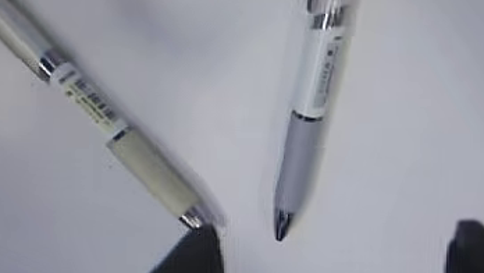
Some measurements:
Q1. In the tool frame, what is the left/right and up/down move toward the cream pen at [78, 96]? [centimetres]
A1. left by 9.3 centimetres and down by 3.4 centimetres

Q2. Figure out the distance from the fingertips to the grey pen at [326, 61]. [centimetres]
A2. 11.5 centimetres

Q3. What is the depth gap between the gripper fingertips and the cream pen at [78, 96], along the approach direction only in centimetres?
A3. 14.0 centimetres

